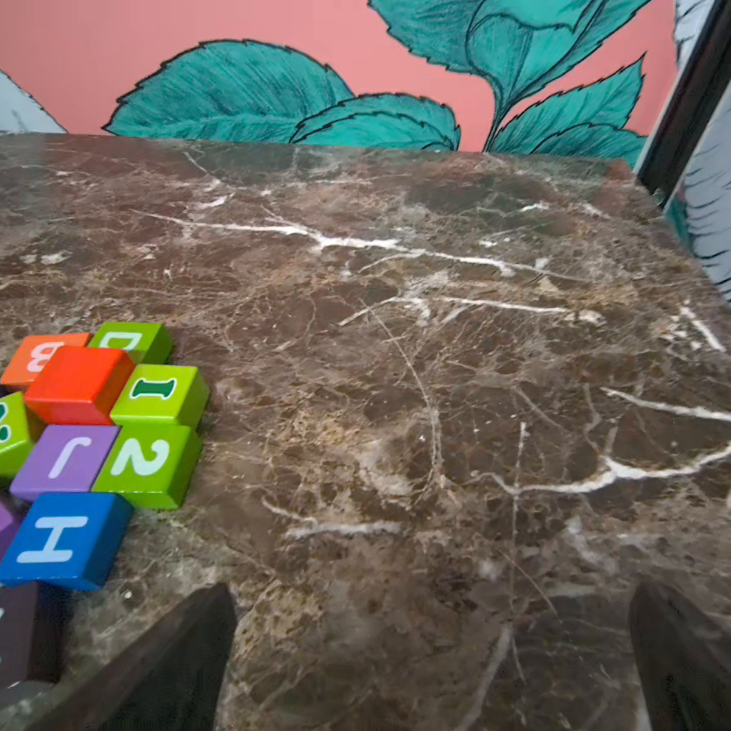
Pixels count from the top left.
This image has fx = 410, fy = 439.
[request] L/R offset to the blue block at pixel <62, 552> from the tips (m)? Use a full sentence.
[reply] Lining my fingers up with the blue block at pixel <62, 552> takes a sideways move of 0.131 m left.
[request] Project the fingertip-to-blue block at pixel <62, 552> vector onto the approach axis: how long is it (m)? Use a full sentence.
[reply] In the gripper's forward direction, the gap from the tips to the blue block at pixel <62, 552> measures 0.042 m.
